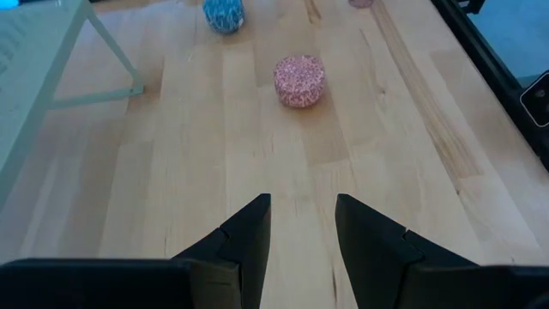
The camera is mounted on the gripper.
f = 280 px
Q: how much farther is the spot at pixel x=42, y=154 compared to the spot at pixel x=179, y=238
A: The spot at pixel x=42, y=154 sits 7.9 cm further back.
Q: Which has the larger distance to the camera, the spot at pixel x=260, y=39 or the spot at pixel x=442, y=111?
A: The farther one is the spot at pixel x=260, y=39.
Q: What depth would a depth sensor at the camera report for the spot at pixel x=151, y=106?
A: About 39.2 cm.
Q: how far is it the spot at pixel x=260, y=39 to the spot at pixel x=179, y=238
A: Approximately 31.5 cm.
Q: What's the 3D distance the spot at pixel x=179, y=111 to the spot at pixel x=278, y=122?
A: Estimated: 14.0 cm.
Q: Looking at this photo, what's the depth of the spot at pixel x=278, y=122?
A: The depth is 35.1 cm.
